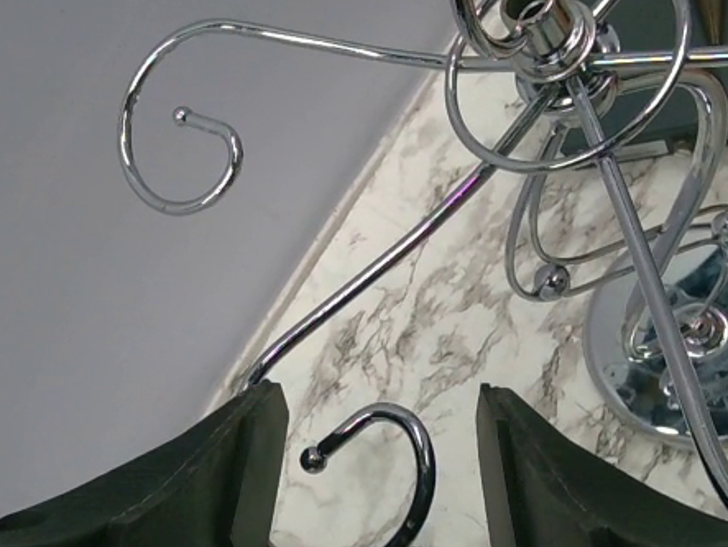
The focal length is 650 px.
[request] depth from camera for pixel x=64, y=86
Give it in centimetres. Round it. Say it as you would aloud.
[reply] Forty-one centimetres
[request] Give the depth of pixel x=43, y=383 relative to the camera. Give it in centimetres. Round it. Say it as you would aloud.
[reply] Fifty centimetres
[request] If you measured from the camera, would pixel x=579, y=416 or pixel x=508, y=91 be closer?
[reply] Pixel x=579, y=416
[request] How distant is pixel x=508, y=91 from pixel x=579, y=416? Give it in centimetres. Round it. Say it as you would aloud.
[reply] Twenty-seven centimetres
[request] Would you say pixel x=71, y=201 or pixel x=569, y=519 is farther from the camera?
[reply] Pixel x=71, y=201
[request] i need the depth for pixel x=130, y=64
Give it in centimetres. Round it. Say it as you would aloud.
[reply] Forty-three centimetres
